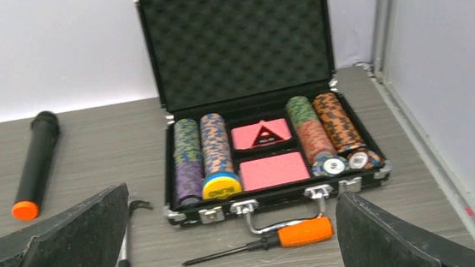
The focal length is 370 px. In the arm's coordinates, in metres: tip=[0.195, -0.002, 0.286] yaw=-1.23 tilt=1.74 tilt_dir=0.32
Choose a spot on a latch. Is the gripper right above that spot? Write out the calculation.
Latch: at (211, 215)
Where the gripper would land: below the picture
Error right in the picture ≈ -0.073 m
Error up in the picture ≈ 0.202 m
Picture right, in the arm's axes = (cos(yaw), sin(yaw)) = (cos(-1.23), sin(-1.23)) = (0.334, -0.942)
Picture up, in the arm's axes = (-sin(yaw), cos(yaw)) = (0.942, 0.334)
Move = error right * picture right + error up * picture up = -0.073 * (0.334, -0.942) + 0.202 * (0.942, 0.334) = (0.166, 0.136) m
New position = tip + move = (0.195, -0.002) + (0.166, 0.136) = (0.361, 0.134) m
Distance to move = sqrt(0.166^2 + 0.136^2) = 0.215 m
Lined up (within 0.02 m)? 0.215 >= 0.02, so no
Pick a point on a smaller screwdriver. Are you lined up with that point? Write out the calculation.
Smaller screwdriver: at (311, 230)
Where the gripper would land: below the picture
Error right in the picture ≈ 0.048 m
Error up in the picture ≈ 0.171 m
Picture right, in the arm's axes = (cos(yaw), sin(yaw)) = (cos(-1.23), sin(-1.23)) = (0.334, -0.942)
Picture up, in the arm's axes = (-sin(yaw), cos(yaw)) = (0.942, 0.334)
Move = error right * picture right + error up * picture up = 0.048 * (0.334, -0.942) + 0.171 * (0.942, 0.334) = (0.177, 0.012) m
New position = tip + move = (0.195, -0.002) + (0.177, 0.012) = (0.372, 0.010) m
Distance to move = sqrt(0.177^2 + 0.012^2) = 0.177 m
Lined up (within 0.02 m)? 0.177 >= 0.02, so no
